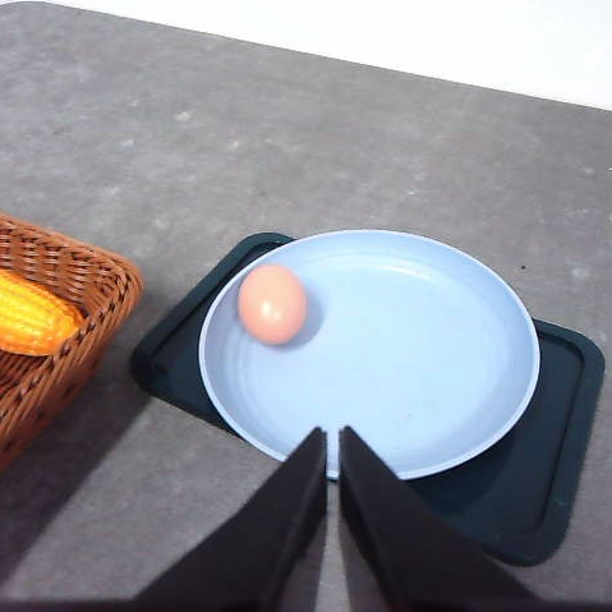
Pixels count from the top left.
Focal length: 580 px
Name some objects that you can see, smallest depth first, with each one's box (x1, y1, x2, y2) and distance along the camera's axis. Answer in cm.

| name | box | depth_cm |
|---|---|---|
| black tray | [132, 233, 604, 566] | 29.9 |
| orange egg | [238, 264, 307, 345] | 34.7 |
| light blue plate | [199, 230, 539, 479] | 36.7 |

